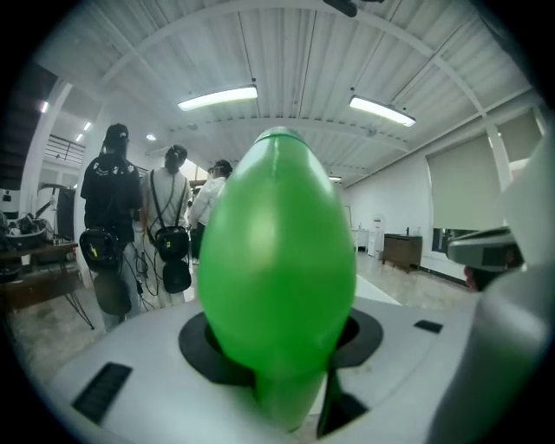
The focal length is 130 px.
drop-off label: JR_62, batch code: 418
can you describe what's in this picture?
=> a fisheye view of a shiny green bottle-like object held up close by a gripper, with a few people standing with their backs turned in a white room behind it.
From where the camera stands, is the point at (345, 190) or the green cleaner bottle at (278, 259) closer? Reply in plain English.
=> Of the point at (345, 190) and the green cleaner bottle at (278, 259), nearest the camera position is the green cleaner bottle at (278, 259).
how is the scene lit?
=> by bright ceiling lights
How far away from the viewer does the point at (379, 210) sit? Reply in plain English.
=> From the look of it, the point at (379, 210) is 3.73 metres from the camera.
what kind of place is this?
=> a large white indoor room, like a workshop or lab
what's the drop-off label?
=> JR_62
